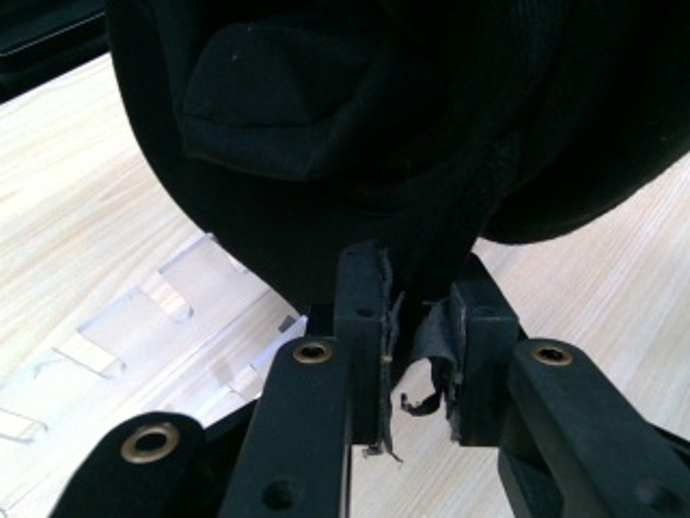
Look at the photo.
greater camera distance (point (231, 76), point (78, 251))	Point (78, 251).
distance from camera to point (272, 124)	0.137 m.
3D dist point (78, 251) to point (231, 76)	0.226 m.
